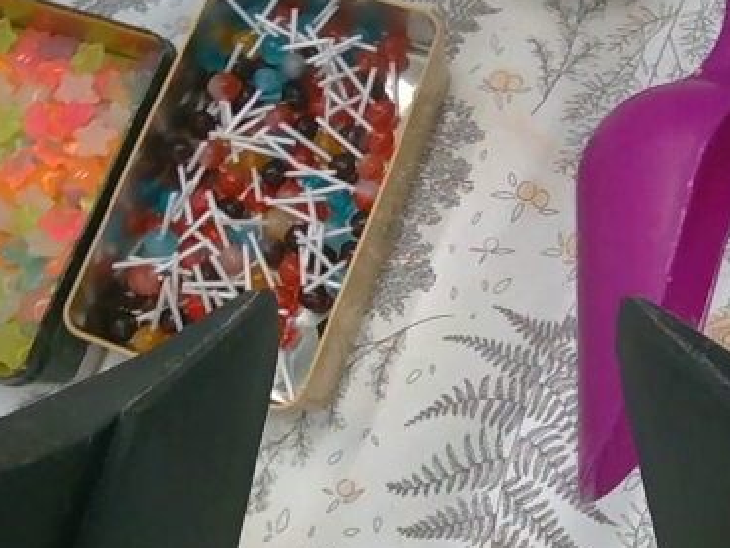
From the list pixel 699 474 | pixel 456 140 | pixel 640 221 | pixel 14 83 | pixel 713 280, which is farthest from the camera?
pixel 14 83

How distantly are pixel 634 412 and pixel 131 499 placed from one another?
0.083 meters

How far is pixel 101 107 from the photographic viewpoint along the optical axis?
408 mm

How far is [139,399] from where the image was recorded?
9.5cm

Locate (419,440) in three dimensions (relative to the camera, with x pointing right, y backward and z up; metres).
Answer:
(0.026, -0.361, -0.076)

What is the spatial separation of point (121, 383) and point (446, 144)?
11.91 inches

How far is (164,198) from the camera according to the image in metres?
0.384

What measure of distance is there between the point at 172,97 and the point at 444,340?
17.2 cm

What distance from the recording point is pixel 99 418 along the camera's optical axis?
8.9 cm

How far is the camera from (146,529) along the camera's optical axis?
0.092 metres

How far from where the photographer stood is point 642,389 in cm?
12.5

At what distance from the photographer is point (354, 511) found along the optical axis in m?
0.361

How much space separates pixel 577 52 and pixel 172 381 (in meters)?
0.335

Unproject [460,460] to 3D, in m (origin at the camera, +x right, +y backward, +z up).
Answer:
(0.044, -0.356, -0.084)

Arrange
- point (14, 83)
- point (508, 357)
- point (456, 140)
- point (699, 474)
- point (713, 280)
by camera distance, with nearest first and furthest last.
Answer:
point (699, 474) → point (713, 280) → point (508, 357) → point (456, 140) → point (14, 83)

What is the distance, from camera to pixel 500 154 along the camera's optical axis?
379 mm

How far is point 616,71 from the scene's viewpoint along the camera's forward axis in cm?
37.5

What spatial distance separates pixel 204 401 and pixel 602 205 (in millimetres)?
128

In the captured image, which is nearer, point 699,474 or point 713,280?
point 699,474

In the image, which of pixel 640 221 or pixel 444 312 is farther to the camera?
pixel 444 312

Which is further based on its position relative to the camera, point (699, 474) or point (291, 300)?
point (291, 300)

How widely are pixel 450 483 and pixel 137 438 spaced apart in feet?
0.935

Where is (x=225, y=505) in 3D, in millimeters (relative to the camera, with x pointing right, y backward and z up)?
(-20, -122, -35)
